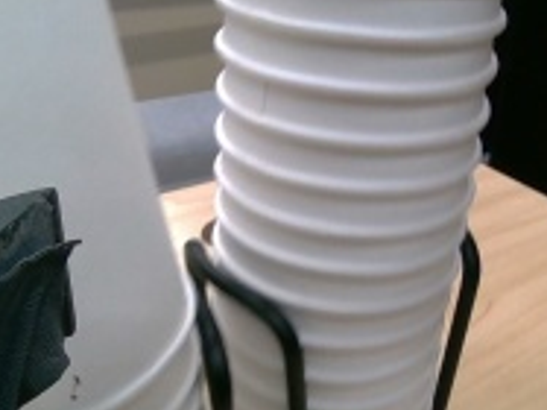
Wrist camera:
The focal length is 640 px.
Taking depth into account, what's the distance between pixel [48, 349] and pixel [367, 329]?
=> Close to 13 cm.
Judge whether pixel [519, 16] lies more than 300 cm away from the camera.
=> No
Pixel [144, 21] is further than pixel [440, 147] by how much?
=> Around 145 cm, I think.
